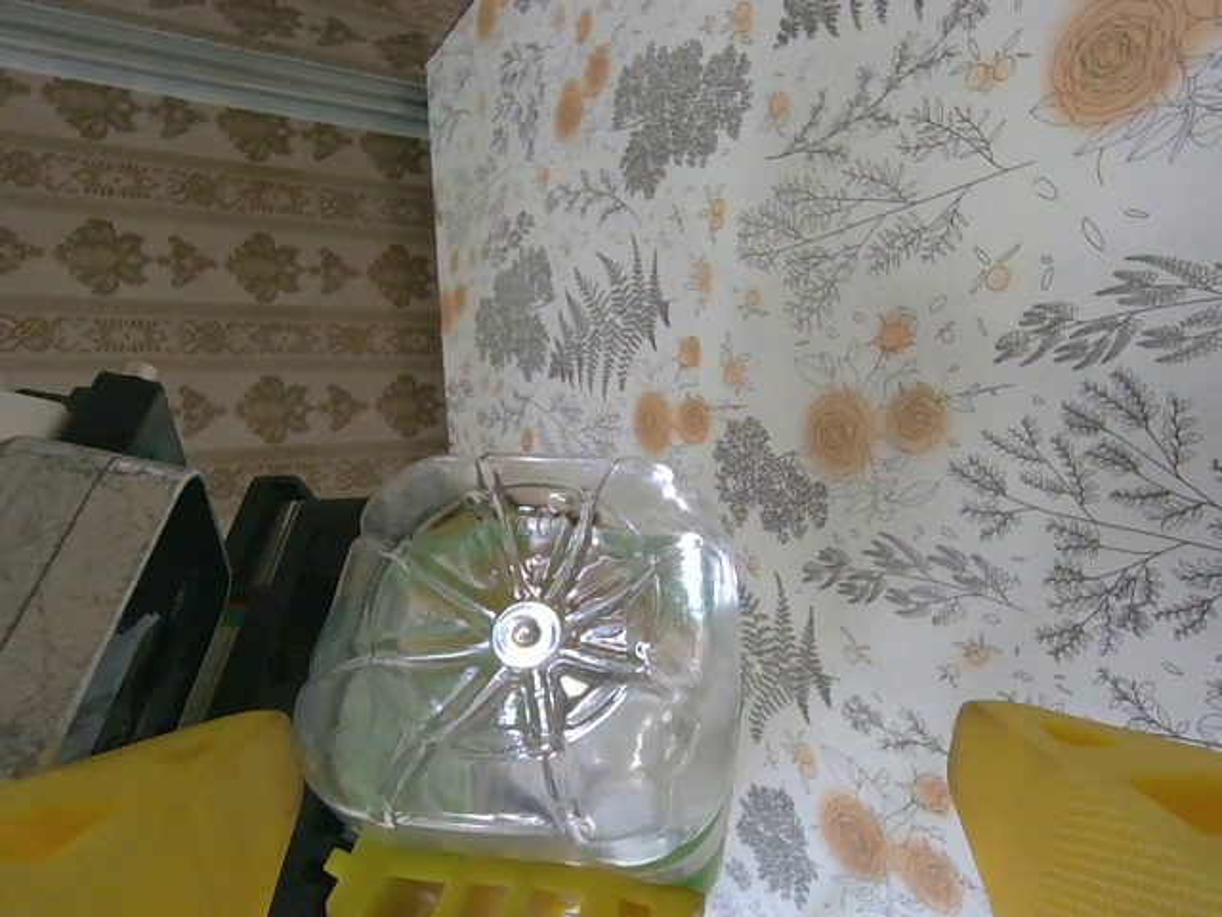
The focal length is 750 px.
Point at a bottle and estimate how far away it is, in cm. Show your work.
Pixel: (520, 696)
Opposite edges: (326, 624), (738, 684)
Apparent size = √((738 - 326)² + (684 - 624)²) = 416 px
Actual size ≈ 5.7 cm
Distance = focal length · actual size / apparent size = 750 · 5.7 / 416 = 10.3 cm
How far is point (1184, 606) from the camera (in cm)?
23.7
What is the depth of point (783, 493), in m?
0.382
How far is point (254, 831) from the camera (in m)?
0.083
